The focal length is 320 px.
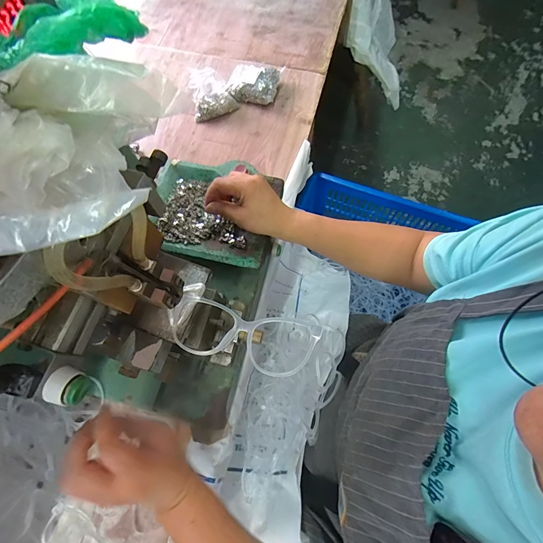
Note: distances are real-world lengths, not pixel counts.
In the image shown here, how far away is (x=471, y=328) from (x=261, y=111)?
1.734 ft

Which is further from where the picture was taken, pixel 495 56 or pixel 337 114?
pixel 495 56

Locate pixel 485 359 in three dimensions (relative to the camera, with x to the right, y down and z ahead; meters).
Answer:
(0.160, 0.066, 0.241)

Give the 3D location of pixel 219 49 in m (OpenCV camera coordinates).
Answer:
(-0.110, -0.469, 0.680)

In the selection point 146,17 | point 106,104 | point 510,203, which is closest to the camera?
point 106,104

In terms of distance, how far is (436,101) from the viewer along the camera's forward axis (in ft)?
5.501

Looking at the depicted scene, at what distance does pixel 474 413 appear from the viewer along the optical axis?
239 mm

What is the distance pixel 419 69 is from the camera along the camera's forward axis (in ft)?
5.702

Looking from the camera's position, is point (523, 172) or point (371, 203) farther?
point (523, 172)

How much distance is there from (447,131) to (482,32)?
31.05 inches

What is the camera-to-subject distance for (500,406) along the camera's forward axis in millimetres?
221

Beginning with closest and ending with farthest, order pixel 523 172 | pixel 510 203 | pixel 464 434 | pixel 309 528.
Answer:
pixel 464 434 → pixel 309 528 → pixel 510 203 → pixel 523 172

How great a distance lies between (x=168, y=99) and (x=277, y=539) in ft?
1.918

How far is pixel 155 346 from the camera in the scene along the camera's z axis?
11.44 inches

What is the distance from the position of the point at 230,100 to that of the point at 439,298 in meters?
0.515

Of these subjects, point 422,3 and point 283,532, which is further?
point 422,3

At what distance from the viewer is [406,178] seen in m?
1.456

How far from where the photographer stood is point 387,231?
43.3 centimetres

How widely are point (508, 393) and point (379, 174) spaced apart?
140.5 centimetres

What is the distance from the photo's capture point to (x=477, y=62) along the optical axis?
1769 mm

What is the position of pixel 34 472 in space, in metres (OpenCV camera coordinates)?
(-0.318, 0.270, 0.432)

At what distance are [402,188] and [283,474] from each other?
50.60 inches

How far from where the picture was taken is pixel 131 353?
280 mm
